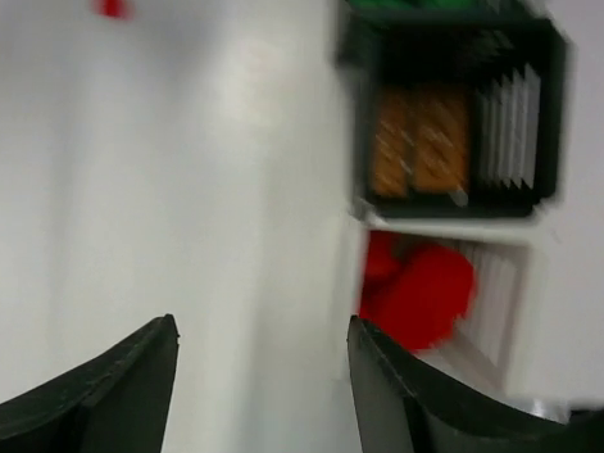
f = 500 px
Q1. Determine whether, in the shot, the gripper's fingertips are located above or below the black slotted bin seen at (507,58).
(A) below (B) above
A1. A

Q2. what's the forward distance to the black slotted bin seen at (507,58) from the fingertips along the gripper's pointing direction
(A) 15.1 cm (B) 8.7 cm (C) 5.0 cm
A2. A

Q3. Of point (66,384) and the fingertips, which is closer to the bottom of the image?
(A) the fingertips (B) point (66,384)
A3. B

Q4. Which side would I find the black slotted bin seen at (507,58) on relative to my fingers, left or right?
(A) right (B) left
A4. A

